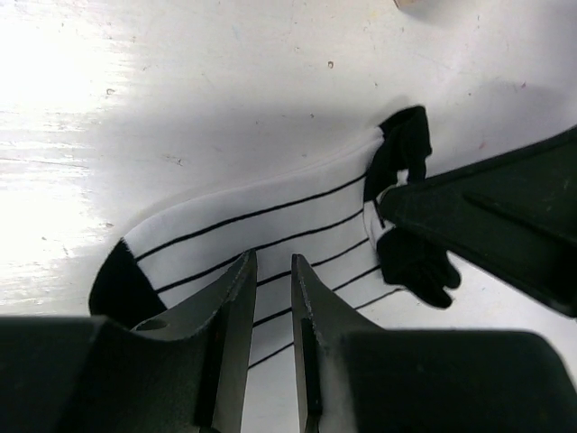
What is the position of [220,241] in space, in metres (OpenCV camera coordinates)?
(-0.029, 0.010, 0.151)

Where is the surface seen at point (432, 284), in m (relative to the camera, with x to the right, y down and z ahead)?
(0.076, 0.034, 0.183)

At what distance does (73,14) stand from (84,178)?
5.3 cm

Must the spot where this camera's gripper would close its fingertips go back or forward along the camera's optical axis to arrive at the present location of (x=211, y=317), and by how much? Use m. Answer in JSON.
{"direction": "back", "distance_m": 0.067}

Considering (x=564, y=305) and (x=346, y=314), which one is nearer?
(x=346, y=314)

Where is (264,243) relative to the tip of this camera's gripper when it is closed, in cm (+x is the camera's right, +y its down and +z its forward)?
(-0.4, -0.7, 1.0)

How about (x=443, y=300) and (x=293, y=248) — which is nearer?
(x=293, y=248)

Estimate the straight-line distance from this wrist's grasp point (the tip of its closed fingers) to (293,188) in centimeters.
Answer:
3.4

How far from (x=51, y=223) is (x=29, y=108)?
0.130 feet

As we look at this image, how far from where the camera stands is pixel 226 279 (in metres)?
0.110

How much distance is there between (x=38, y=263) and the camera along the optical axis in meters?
0.128

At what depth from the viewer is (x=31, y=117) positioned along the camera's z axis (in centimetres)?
11.6

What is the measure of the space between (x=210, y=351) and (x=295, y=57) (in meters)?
0.117

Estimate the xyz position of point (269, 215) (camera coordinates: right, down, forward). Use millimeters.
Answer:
(-8, -2, 157)

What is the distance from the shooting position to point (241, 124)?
143mm

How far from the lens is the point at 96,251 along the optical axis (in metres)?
0.134

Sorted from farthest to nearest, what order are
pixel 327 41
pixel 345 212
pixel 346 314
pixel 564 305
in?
pixel 345 212, pixel 327 41, pixel 564 305, pixel 346 314

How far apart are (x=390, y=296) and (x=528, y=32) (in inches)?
6.37

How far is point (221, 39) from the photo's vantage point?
13.2 cm

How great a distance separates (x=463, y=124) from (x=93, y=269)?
191mm

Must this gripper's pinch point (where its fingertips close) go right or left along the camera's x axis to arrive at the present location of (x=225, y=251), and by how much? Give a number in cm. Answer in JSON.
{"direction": "left", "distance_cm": 2.1}

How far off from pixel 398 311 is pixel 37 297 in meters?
0.177

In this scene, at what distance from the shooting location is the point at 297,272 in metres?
0.132

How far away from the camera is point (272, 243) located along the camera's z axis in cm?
16.1

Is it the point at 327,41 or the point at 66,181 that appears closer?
the point at 66,181

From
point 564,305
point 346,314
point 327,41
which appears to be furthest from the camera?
point 327,41

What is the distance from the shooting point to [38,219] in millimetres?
124
